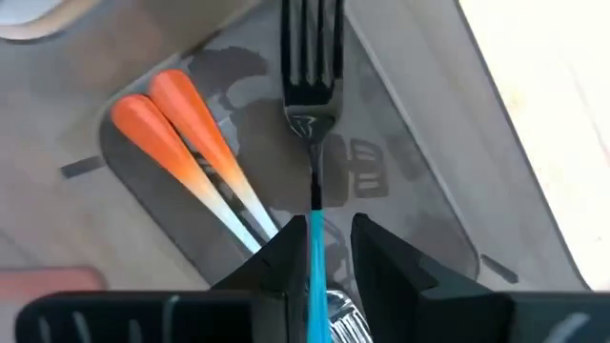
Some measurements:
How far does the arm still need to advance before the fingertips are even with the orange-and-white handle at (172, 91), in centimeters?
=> 3.3 centimeters
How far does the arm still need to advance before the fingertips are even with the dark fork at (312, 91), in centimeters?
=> 3.0 centimeters
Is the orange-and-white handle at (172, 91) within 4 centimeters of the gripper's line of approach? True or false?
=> False
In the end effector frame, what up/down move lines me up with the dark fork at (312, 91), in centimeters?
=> 4.2 centimeters up
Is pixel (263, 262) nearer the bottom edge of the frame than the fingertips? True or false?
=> True
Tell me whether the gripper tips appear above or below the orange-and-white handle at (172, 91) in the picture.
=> Below
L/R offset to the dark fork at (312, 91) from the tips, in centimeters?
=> 0.7 centimeters left
